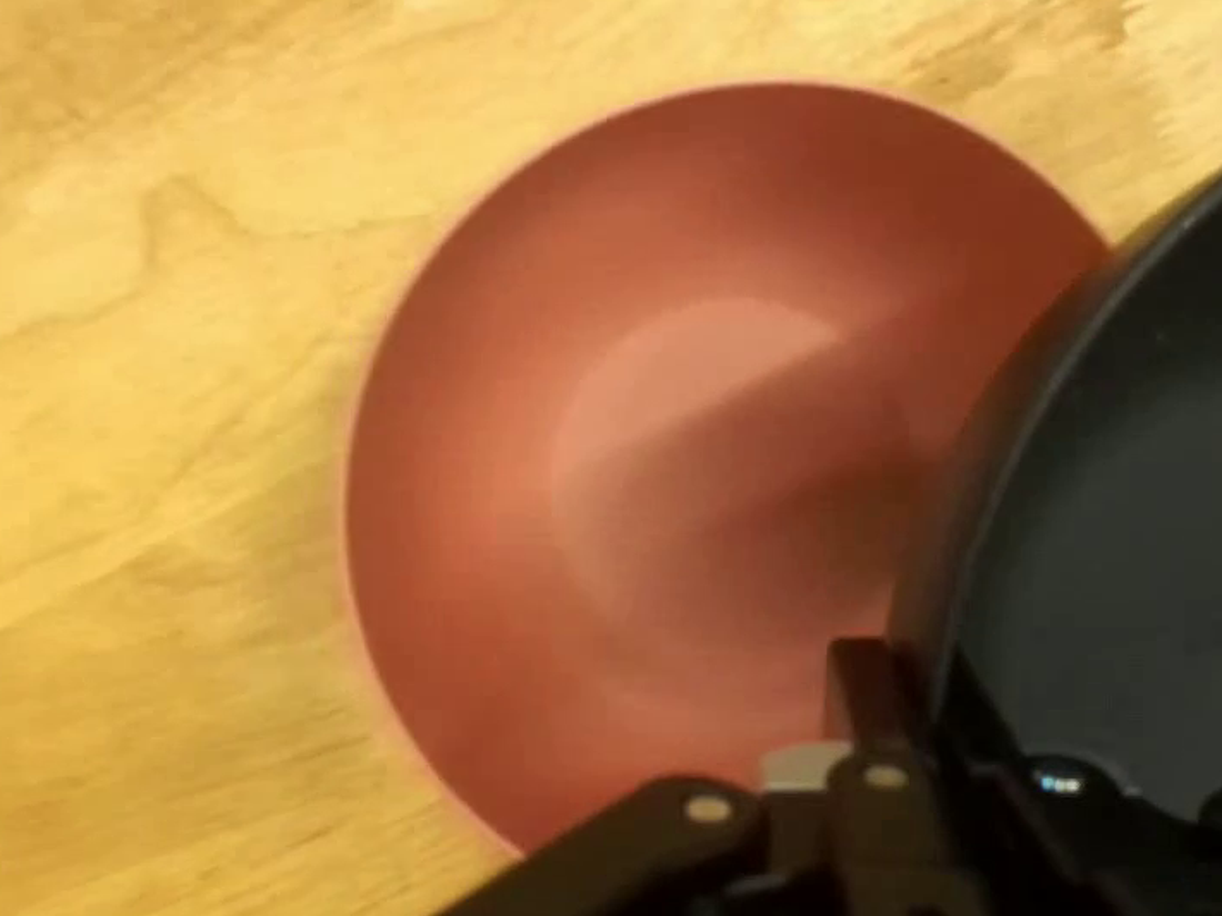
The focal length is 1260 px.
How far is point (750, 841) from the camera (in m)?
0.12
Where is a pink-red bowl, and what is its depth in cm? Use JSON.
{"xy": [710, 322], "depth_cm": 30.2}
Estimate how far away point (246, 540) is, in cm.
30.8
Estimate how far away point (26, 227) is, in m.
0.29
